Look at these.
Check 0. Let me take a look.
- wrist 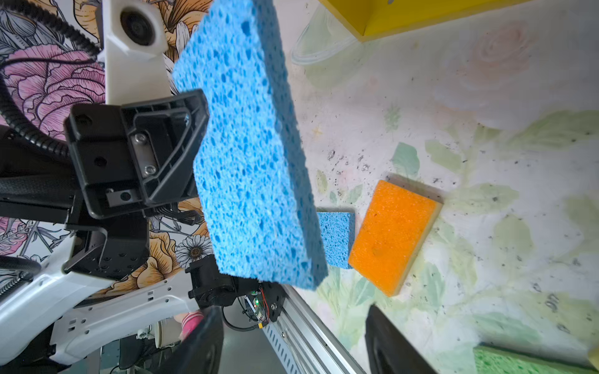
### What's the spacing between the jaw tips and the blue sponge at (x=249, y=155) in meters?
0.072 m

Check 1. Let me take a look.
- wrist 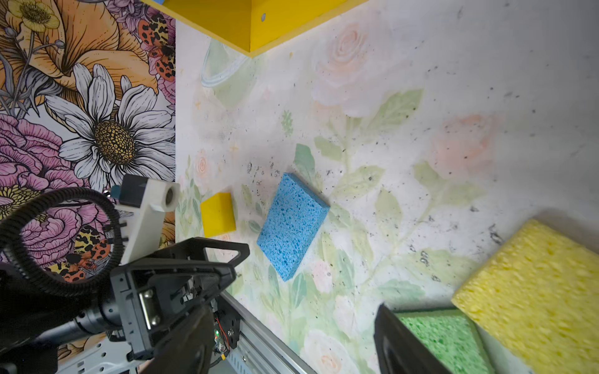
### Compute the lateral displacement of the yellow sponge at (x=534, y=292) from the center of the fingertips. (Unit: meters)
0.154 m right

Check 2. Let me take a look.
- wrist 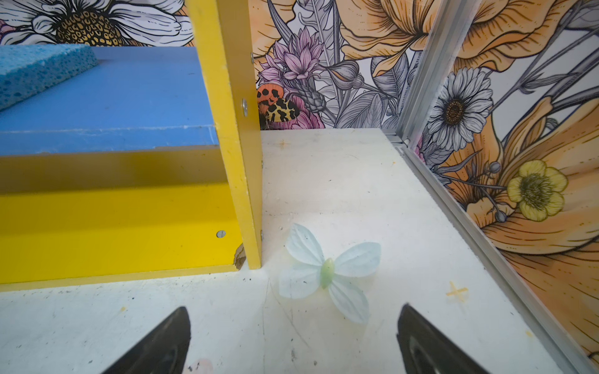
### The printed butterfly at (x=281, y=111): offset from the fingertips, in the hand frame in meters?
0.020 m left, 0.043 m up, 0.391 m forward

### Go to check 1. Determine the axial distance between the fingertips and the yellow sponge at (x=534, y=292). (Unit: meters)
0.030 m

